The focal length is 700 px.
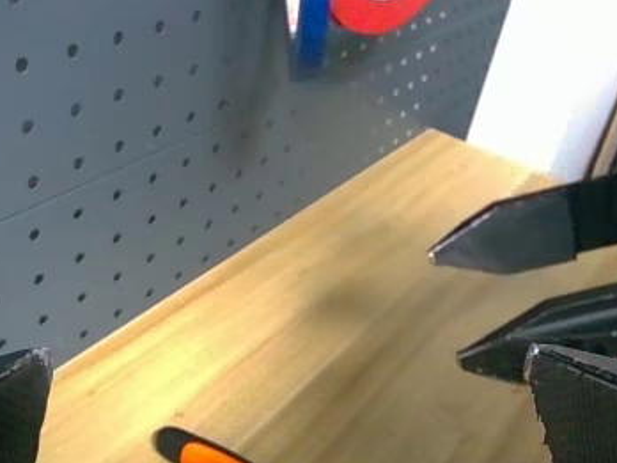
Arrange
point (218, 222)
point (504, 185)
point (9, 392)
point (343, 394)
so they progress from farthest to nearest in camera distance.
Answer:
point (504, 185) > point (218, 222) > point (343, 394) > point (9, 392)

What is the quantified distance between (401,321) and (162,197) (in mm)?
162

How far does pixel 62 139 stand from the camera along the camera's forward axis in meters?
0.30

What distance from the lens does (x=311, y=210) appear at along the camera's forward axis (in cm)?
51.3

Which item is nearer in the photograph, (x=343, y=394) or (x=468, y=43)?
(x=343, y=394)

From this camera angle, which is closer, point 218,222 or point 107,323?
point 107,323

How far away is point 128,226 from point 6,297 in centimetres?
7.8

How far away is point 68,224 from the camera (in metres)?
0.32

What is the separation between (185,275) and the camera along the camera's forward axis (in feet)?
1.39

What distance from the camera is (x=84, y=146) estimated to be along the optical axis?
31.2 centimetres

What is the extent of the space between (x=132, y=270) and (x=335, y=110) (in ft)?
0.64

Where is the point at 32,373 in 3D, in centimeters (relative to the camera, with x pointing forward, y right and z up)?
(9.4, -3.9, -2.0)

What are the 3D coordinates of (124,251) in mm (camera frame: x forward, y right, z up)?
(365, -98, -10)

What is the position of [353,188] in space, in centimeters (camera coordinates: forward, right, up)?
(55.0, 3.3, 3.2)

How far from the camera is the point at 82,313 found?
0.35 m

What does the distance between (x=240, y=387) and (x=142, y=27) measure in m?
0.18

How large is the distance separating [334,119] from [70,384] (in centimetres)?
26.0

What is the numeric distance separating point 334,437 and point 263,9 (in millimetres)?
222

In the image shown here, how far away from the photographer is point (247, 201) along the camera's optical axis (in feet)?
1.47

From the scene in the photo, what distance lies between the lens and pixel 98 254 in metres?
0.35

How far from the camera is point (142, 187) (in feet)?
1.18

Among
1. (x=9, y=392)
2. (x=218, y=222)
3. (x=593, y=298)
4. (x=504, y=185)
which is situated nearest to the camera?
(x=9, y=392)
